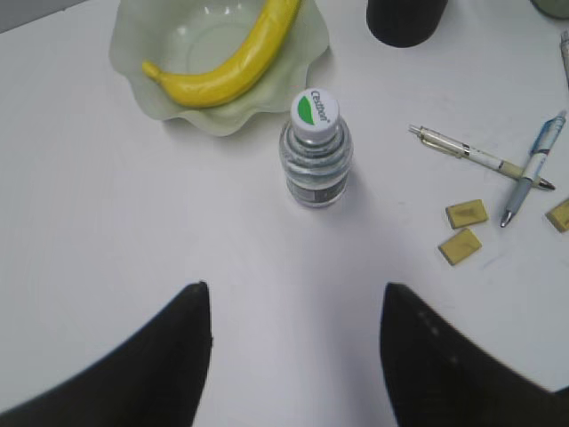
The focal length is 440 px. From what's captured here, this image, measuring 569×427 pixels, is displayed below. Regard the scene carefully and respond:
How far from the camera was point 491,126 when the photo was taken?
1.446ft

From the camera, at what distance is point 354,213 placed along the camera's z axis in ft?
1.42

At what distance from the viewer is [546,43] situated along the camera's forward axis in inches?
17.93

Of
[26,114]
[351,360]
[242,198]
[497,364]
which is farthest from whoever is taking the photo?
[26,114]

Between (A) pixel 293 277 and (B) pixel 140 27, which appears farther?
(B) pixel 140 27

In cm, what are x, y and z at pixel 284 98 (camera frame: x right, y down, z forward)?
(-0.1, -10.0, 43.8)

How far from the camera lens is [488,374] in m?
0.08

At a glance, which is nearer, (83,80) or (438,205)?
(438,205)

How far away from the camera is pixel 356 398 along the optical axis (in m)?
0.39

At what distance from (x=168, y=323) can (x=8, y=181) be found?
18.29 inches

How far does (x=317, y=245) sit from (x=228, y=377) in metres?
0.15

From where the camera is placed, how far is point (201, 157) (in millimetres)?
458

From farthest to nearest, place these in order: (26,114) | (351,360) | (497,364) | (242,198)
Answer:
(26,114) > (242,198) > (351,360) > (497,364)

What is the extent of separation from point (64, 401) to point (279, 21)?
0.42m

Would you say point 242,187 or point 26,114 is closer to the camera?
point 242,187

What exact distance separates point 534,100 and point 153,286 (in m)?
0.42

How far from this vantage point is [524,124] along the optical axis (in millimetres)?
438

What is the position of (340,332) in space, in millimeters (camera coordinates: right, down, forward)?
(52, 125, 408)

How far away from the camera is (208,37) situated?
0.49m

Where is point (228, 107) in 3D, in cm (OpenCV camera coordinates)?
(-6.1, -9.7, 46.7)

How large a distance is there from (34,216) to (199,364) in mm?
425

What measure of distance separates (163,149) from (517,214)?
1.180 ft

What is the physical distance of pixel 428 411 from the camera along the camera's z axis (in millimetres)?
85
